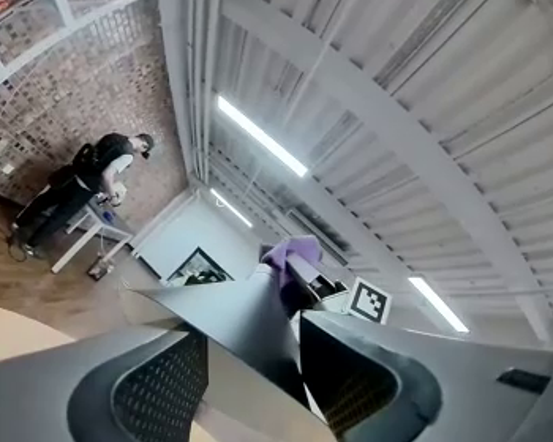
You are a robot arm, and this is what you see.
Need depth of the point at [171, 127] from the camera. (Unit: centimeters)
328.4 cm

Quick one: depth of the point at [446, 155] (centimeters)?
169.1 cm

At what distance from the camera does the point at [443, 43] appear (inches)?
43.2 in

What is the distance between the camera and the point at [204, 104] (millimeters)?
2789 mm

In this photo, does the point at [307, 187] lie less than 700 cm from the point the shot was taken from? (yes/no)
Yes

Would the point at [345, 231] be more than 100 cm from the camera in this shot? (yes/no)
Yes

